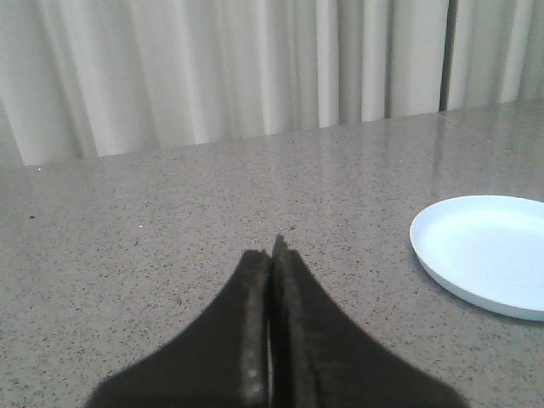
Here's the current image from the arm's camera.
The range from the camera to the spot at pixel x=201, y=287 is 16 in.
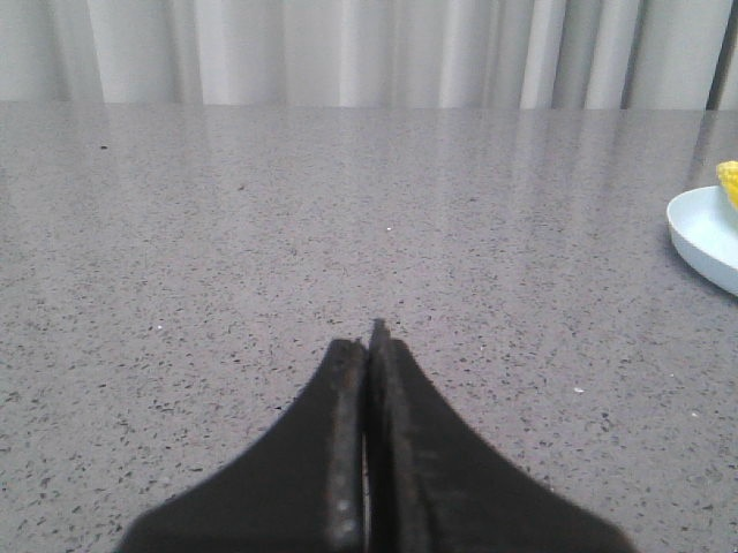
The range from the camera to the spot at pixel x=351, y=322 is 11 in.
